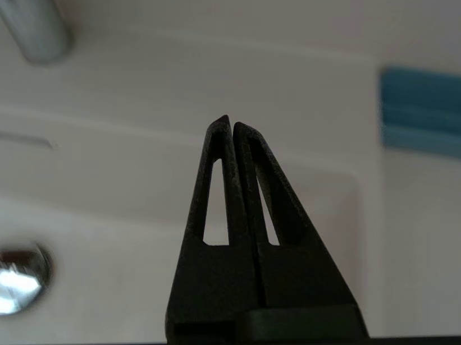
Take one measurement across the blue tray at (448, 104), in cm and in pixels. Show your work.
Physical span: about 6.8 cm
Edge pixels: (441, 154), (453, 74)
Span in pixels = sqrt((453 - 441)^2 + (154 - 74)^2) = 81 px
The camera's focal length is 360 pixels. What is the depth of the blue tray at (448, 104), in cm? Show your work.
Depth = focal length * physical span / span in pixels = 360 * 6.8 / 81 = 30.2 cm
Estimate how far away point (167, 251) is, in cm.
33.5
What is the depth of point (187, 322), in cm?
6.5
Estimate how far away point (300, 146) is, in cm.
27.7
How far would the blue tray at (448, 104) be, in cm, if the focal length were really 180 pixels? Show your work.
Depth = focal length * physical span / span in pixels = 180 * 6.8 / 81 = 15.1 cm
